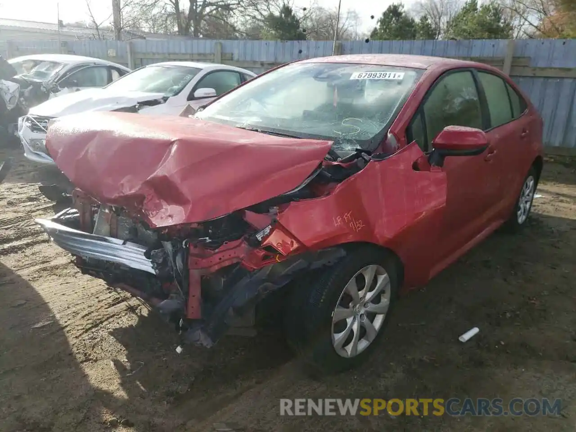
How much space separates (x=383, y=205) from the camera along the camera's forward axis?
2551mm

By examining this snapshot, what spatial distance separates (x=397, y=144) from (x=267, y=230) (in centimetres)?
108

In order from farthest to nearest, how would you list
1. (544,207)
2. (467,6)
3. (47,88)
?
(467,6) → (47,88) → (544,207)

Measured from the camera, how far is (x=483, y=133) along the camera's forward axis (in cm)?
280

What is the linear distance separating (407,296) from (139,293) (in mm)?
2070

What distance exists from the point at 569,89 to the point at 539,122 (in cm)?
460

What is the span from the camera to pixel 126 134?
8.23 feet

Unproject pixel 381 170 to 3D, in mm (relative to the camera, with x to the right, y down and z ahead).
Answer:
(519, -252, 2547)

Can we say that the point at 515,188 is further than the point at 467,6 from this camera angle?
No

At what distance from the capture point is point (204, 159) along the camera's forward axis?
2.23 meters

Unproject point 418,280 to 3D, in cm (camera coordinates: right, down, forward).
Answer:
(86, 42, 305)

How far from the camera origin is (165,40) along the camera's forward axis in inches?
502

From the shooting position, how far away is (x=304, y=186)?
95.9 inches

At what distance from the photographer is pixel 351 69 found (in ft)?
11.4

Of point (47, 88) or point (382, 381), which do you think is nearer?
point (382, 381)

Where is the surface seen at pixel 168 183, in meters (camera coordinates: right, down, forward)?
(-0.56, -0.15, 2.14)

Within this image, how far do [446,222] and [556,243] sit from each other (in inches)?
95.2

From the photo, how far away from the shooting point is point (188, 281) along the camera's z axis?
227 centimetres

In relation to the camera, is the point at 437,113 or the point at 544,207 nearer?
the point at 437,113

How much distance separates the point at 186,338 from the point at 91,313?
1.24 m

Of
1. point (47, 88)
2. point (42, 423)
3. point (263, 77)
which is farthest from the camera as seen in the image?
point (47, 88)

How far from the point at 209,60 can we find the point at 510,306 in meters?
10.4

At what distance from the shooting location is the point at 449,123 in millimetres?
3262
